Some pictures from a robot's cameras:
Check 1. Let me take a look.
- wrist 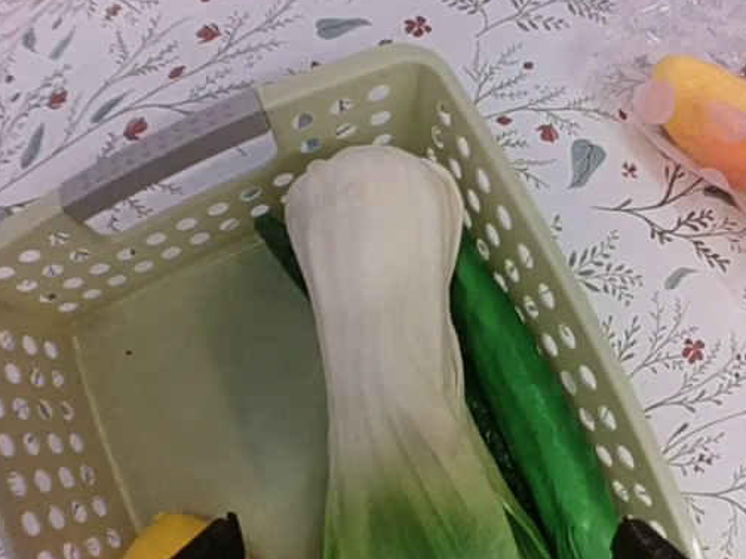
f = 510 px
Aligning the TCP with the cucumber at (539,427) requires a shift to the right.
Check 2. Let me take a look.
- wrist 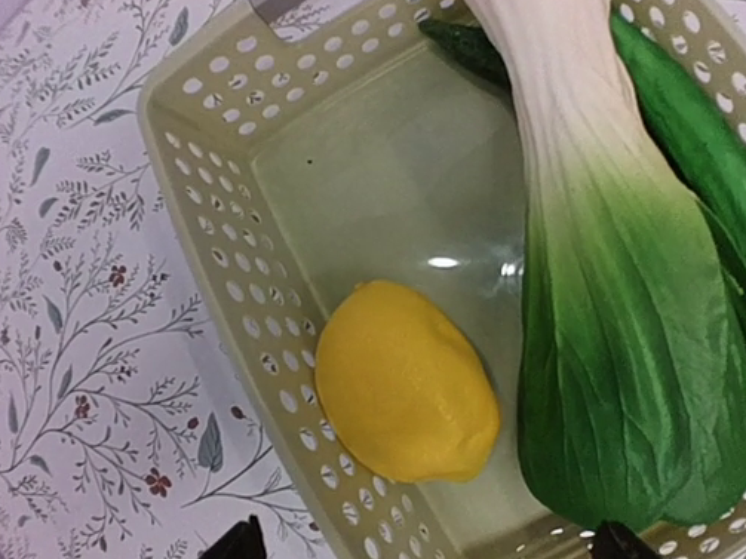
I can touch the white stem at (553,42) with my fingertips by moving 0.042 m right, 0.098 m up and 0.114 m forward.
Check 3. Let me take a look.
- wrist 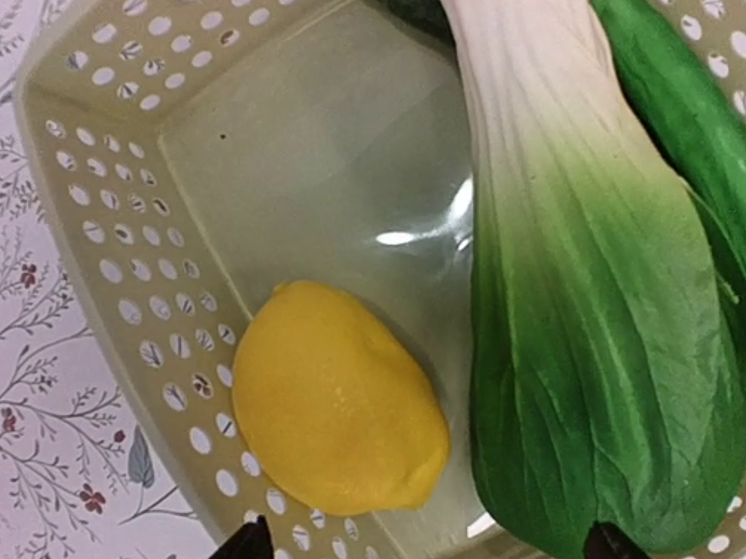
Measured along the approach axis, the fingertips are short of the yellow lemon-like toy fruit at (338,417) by 0.051 m.
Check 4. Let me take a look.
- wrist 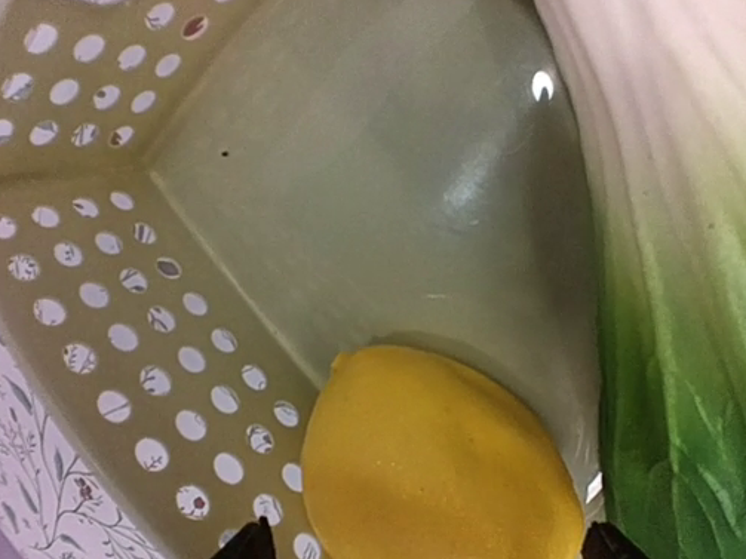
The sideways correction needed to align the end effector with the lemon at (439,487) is 0.002 m right.
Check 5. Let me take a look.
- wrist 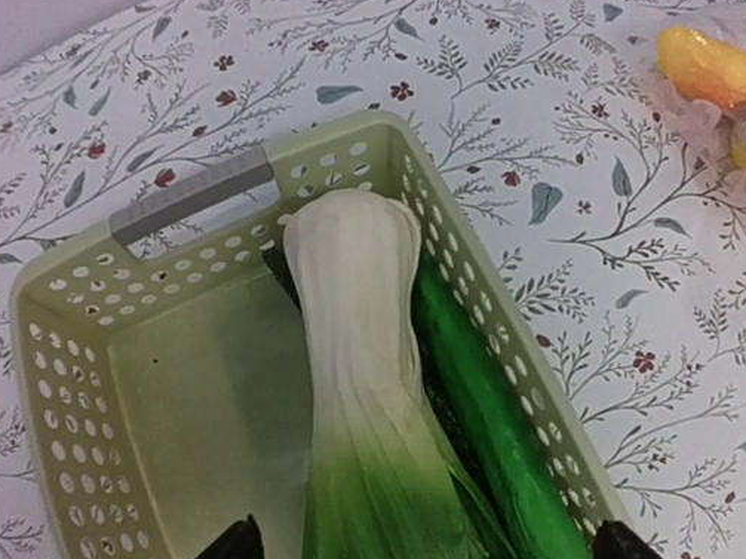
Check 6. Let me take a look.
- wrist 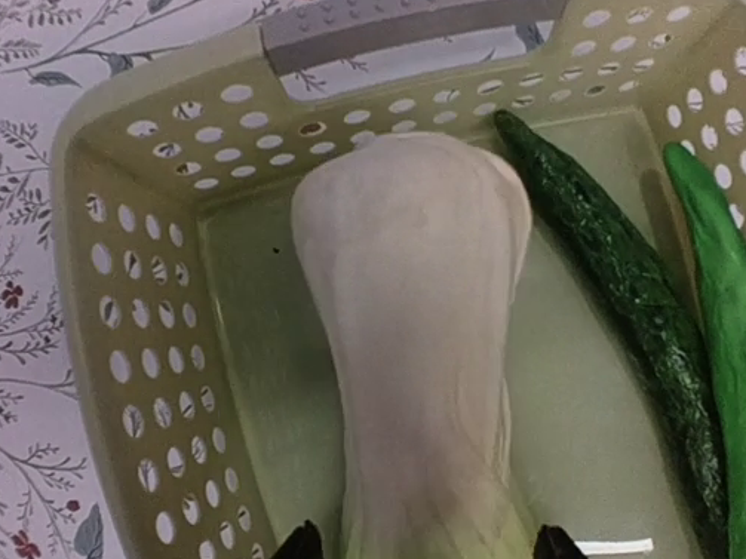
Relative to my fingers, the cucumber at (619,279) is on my right.
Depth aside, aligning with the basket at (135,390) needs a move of 0.080 m left and 0.012 m up.
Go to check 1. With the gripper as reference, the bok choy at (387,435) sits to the left.
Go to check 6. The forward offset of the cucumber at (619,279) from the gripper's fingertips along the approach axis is 0.089 m.
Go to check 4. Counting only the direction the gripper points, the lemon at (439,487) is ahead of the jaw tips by 0.013 m.
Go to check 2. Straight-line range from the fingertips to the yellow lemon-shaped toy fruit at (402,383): 0.083 m.
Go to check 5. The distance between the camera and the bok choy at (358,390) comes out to 0.188 m.
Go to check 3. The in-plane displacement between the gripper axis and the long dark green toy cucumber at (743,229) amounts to 0.097 m right and 0.047 m up.
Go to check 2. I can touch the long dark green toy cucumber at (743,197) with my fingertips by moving 0.116 m right, 0.051 m up and 0.097 m forward.
